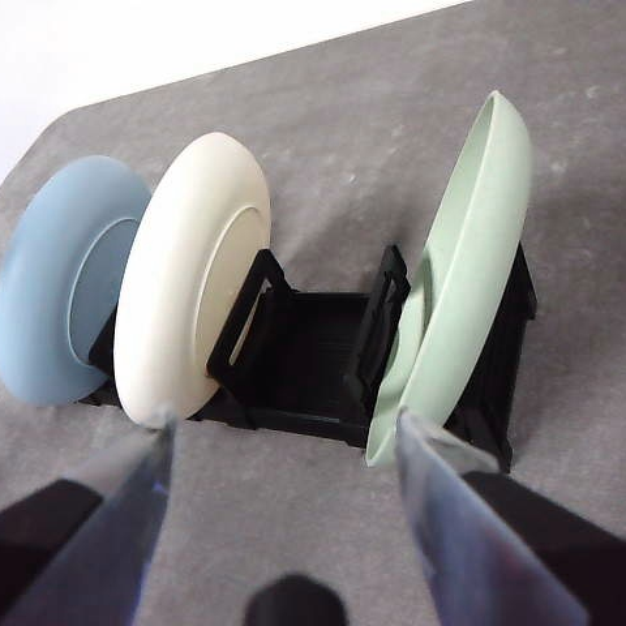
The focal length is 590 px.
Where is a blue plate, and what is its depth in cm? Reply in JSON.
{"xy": [60, 274], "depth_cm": 38.6}
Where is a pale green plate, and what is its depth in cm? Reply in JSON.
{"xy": [461, 279], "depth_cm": 21.9}
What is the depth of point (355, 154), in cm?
57.3
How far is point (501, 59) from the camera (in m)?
0.55
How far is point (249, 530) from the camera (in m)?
0.38
